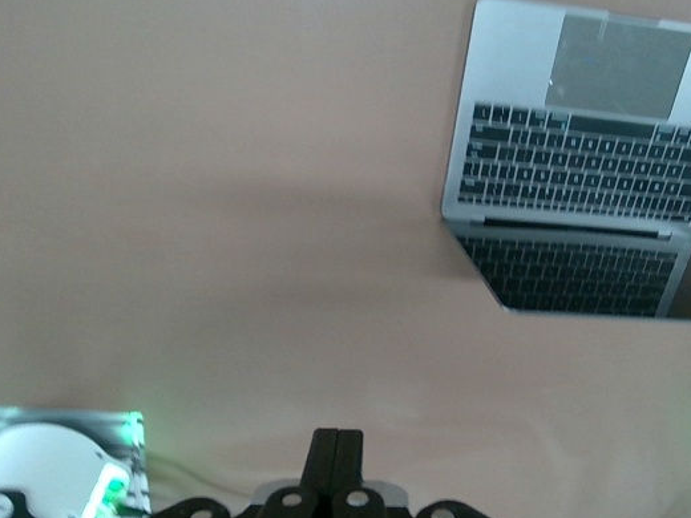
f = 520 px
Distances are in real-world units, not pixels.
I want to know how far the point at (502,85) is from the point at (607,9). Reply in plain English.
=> The distance separating the point at (502,85) and the point at (607,9) is roughly 11.7cm.
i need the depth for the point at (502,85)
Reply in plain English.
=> The camera is separated from the point at (502,85) by 48.3cm.
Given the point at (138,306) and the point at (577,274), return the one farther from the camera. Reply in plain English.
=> As for the point at (138,306) and the point at (577,274), the farther away is the point at (138,306).
